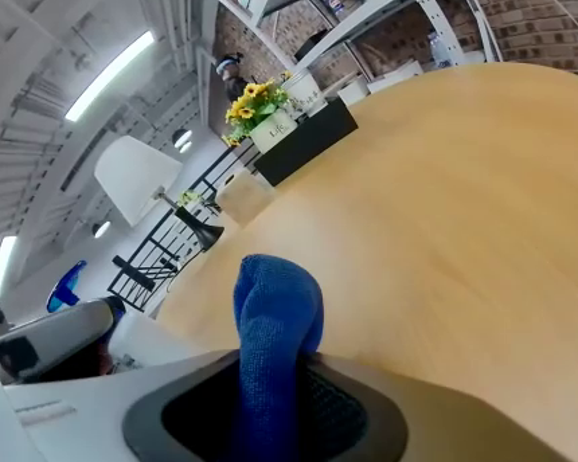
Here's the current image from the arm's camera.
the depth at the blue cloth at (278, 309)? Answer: 9.5 cm
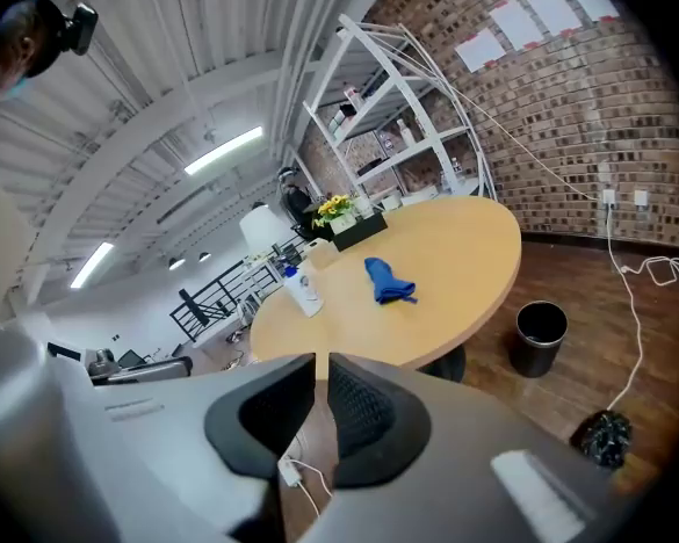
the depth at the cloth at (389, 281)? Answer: 33.1 cm
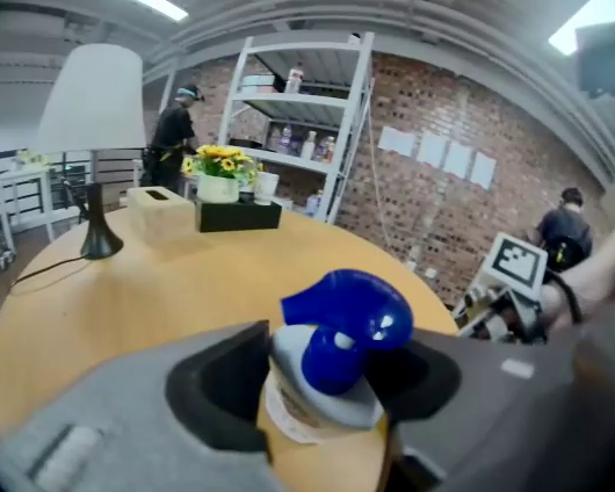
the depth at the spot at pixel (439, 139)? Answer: 114.0 cm
